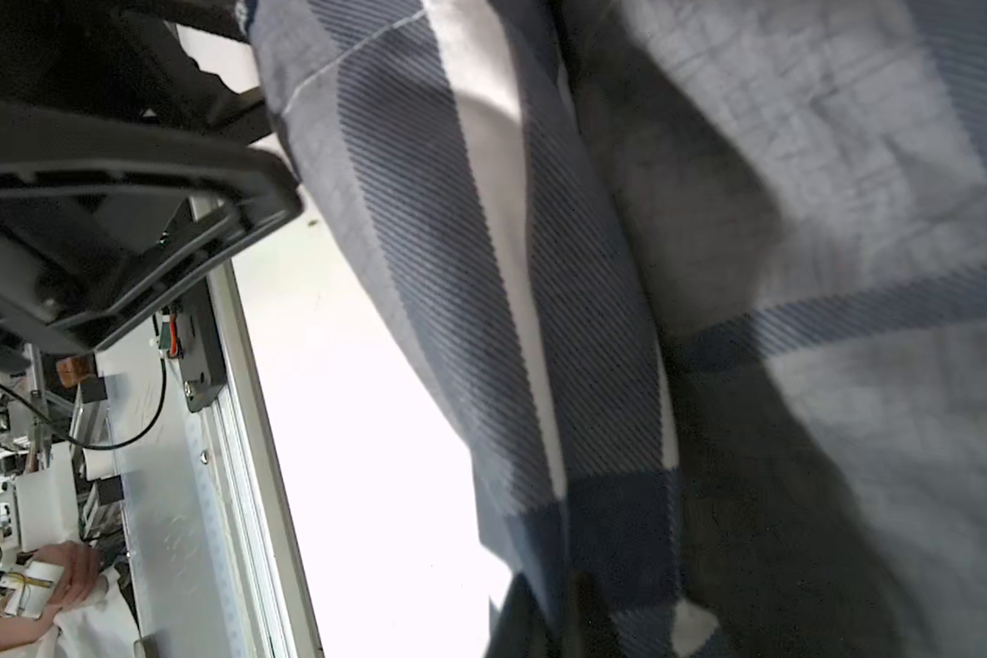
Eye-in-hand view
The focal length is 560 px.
The distance from the fingertips to the grey plaid pillowcase @ 914,199 is 8.3 centimetres.
